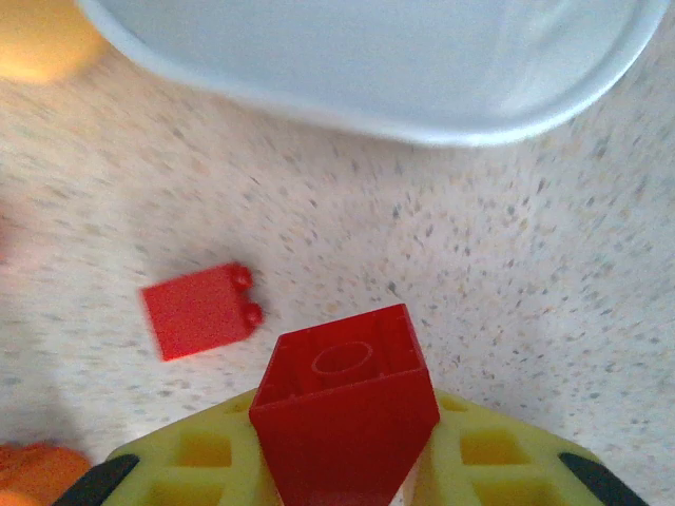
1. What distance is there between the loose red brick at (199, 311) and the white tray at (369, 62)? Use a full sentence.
The loose red brick at (199, 311) and the white tray at (369, 62) sit about 12.2 cm from each other.
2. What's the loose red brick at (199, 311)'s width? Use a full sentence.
The physical width of the loose red brick at (199, 311) comes out to 4.0 cm.
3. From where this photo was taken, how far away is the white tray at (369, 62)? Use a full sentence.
The depth of the white tray at (369, 62) is 16.8 cm.
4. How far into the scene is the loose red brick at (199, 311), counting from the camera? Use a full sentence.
The distance between the lens and the loose red brick at (199, 311) is 16.4 cm.
